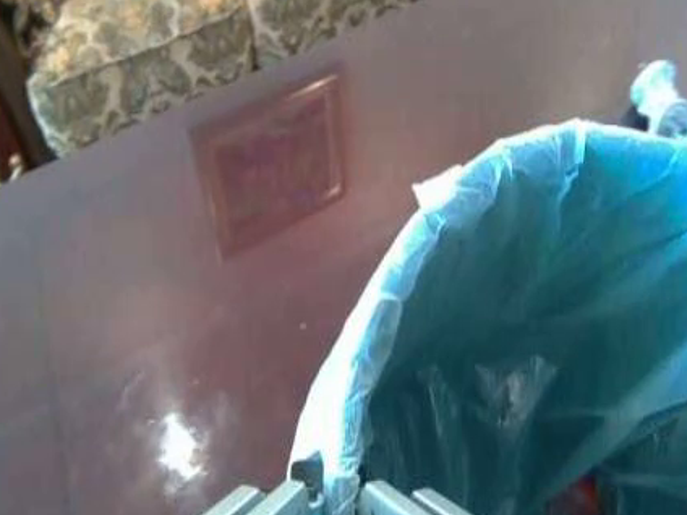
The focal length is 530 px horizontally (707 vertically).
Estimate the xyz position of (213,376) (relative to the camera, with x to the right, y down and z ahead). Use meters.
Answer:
(-0.149, 0.101, 0.586)

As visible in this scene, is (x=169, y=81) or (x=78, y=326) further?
(x=169, y=81)

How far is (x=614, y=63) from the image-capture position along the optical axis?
0.899 m

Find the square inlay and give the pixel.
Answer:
(269,162)

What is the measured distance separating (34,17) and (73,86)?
0.159 m

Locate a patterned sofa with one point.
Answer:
(196, 4)

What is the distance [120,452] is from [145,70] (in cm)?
83.6

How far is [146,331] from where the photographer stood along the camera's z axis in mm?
629

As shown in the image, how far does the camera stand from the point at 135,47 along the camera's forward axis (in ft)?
3.827

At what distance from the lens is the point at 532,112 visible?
836 mm

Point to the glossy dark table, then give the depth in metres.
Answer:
(98, 344), 0.621 metres

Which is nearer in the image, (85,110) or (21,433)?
(21,433)

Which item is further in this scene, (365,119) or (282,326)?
(365,119)

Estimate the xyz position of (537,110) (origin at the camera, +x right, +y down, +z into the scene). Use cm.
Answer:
(29.2, -16.7, 83.9)

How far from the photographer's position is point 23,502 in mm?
507

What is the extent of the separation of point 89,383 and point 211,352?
14.5 cm

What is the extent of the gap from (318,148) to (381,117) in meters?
0.112

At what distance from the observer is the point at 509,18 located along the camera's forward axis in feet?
3.312

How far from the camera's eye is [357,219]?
72.3 centimetres

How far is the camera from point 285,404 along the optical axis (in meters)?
0.560

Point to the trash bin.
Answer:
[618, 374]
